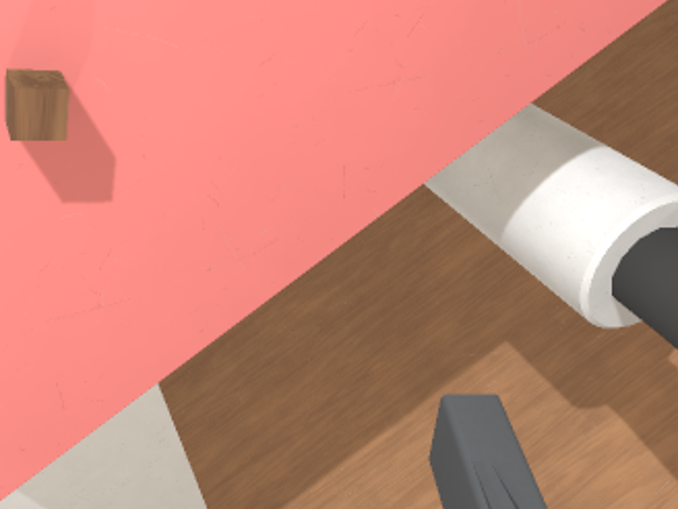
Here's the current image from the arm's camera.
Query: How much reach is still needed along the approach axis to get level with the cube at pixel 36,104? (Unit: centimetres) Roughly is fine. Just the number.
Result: 15
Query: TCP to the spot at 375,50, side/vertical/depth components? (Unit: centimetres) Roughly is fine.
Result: right: 7, up: 0, forward: 21
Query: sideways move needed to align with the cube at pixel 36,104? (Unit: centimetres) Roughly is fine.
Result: left: 6
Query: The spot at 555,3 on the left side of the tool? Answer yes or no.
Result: No.
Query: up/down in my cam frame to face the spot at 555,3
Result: up
